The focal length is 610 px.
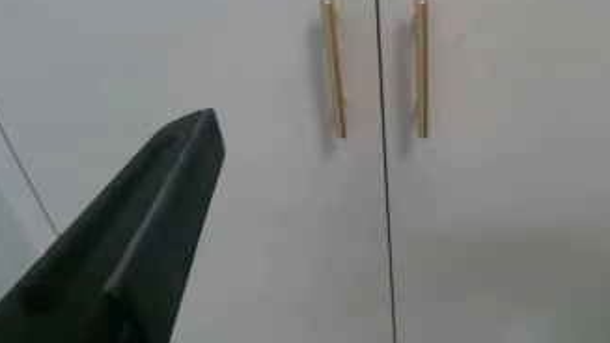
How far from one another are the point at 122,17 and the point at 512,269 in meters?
0.528

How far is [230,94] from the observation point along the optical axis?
61.5 centimetres

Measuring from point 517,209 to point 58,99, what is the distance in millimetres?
501

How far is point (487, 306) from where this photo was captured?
80.0 centimetres

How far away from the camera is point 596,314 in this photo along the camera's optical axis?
0.784m

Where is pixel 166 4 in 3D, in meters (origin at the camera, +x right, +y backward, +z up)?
(-0.121, -0.558, 0.149)

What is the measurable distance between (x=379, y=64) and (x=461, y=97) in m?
0.089

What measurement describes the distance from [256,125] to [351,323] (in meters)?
0.355

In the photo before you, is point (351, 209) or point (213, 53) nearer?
point (213, 53)

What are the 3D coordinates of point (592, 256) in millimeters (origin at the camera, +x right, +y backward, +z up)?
(355, -710, -107)

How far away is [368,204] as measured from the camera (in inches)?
27.42

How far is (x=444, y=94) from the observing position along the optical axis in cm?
58.3

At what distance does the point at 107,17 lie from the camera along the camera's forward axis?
57.5 centimetres

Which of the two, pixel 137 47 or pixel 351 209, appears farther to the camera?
pixel 351 209

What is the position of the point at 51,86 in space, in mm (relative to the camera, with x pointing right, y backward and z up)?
(-246, -634, 84)

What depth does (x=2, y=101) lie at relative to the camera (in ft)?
2.145

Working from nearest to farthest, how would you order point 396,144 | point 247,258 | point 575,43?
point 575,43, point 396,144, point 247,258

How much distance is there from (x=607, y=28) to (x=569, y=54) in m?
0.041

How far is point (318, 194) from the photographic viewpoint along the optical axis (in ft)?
2.274

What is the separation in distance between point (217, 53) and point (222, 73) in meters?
0.023

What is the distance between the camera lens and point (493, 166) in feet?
2.087

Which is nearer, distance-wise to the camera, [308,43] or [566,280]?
[308,43]

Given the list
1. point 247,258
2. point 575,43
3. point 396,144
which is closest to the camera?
point 575,43
